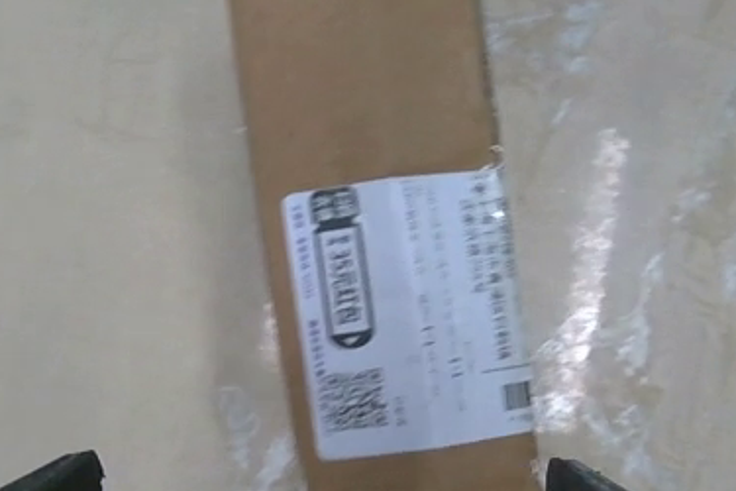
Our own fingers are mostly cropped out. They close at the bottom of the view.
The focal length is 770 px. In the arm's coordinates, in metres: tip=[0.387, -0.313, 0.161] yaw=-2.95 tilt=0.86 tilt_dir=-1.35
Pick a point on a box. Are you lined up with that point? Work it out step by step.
Box: pixel (356, 12)
Spot straight below the gripper: (338, 438)
Offset right in the image ≈ 0.005 m
Offset up in the image ≈ 0.119 m
Image right, in the arm's axes = (cos(yaw), sin(yaw)) = (cos(-2.95), sin(-2.95)) = (-0.982, -0.190)
Image up, in the arm's axes = (-sin(yaw), cos(yaw)) = (0.190, -0.982)
Move = offset right · image right + offset up · image up = 0.005 · (-0.982, -0.190) + 0.119 · (0.190, -0.982) = (0.018, -0.118) m
Target = tip + move = (0.387, -0.313) + (0.018, -0.118) = (0.405, -0.431) m
Distance to move = √(0.018² + (-0.118)²) = 0.119 m
Lined up (within 0.02 m)? 0.119 ≥ 0.02, so no
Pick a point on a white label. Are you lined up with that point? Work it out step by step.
White label: pixel (403, 262)
Spot straight below the gripper: (338, 438)
Offset right in the image ≈ 0.018 m
Offset up in the image ≈ 0.049 m
Image right, in the arm's axes = (cos(yaw), sin(yaw)) = (cos(-2.95), sin(-2.95)) = (-0.982, -0.190)
Image up, in the arm's axes = (-sin(yaw), cos(yaw)) = (0.190, -0.982)
Move = offset right · image right + offset up · image up = 0.018 · (-0.982, -0.190) + 0.049 · (0.190, -0.982) = (-0.008, -0.052) m
Target = tip + move = (0.387, -0.313) + (-0.008, -0.052) = (0.379, -0.365) m
Distance to move = √((-0.008)² + (-0.052)²) = 0.053 m
Lined up (within 0.02 m)? 0.053 ≥ 0.02, so no
